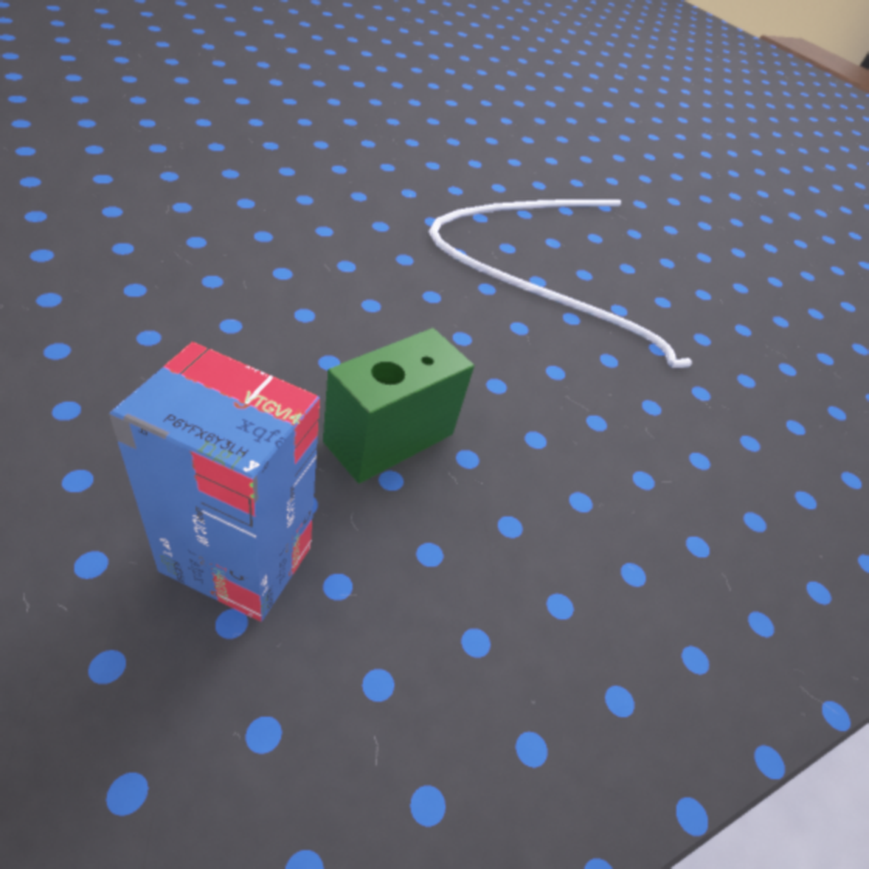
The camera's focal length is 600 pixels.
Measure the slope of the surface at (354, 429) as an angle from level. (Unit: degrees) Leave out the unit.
90
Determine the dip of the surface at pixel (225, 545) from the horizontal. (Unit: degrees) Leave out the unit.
90
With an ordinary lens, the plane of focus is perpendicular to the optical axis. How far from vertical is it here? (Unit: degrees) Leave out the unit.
47
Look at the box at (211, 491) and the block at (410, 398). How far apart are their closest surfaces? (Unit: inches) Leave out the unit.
1.6
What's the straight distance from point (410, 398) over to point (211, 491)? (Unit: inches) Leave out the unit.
4.1
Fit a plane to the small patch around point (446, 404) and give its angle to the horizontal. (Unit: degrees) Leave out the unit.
90
